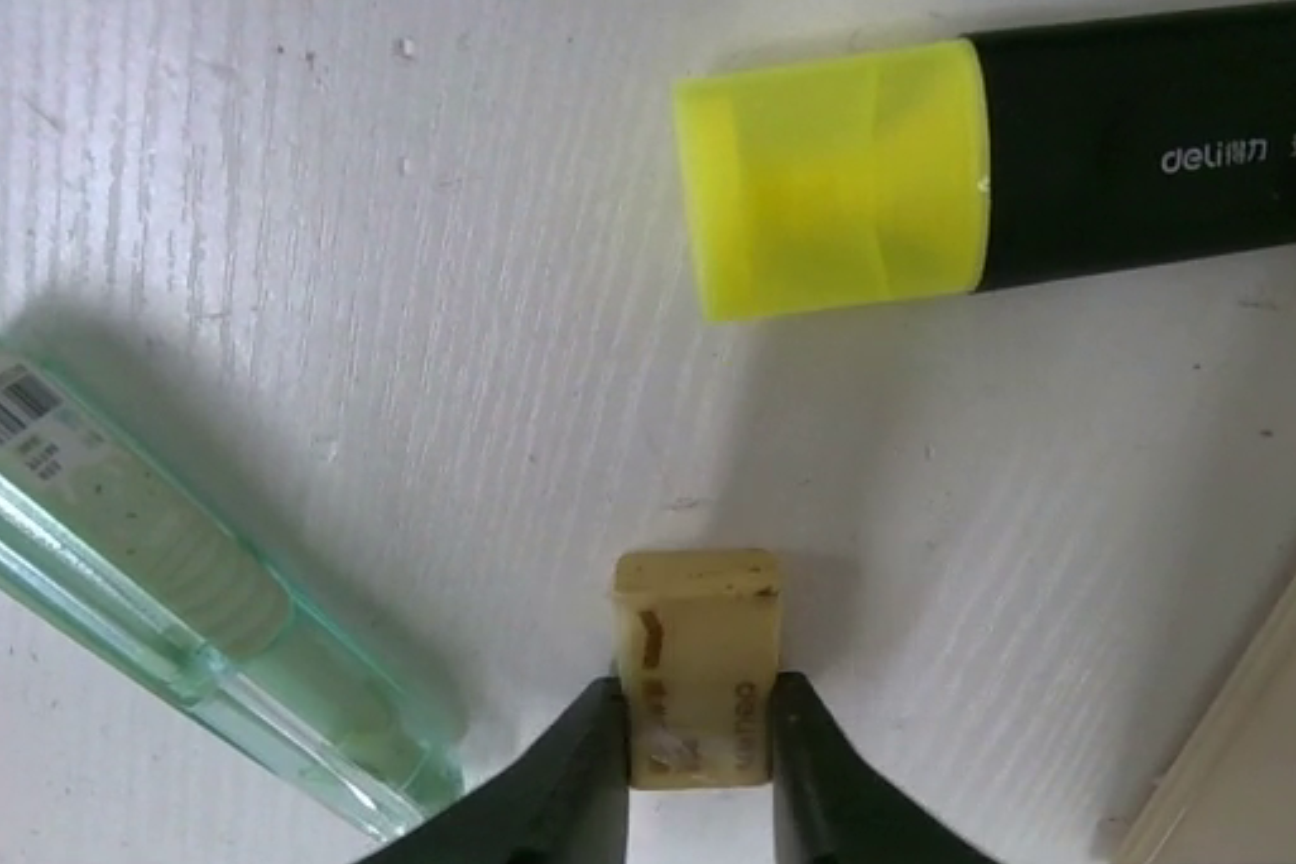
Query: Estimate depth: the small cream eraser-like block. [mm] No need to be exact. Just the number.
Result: 134
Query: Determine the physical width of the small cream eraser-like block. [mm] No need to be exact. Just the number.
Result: 22
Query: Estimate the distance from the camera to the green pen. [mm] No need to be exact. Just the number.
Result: 112
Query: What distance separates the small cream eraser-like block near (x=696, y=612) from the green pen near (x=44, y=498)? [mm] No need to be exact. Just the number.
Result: 78
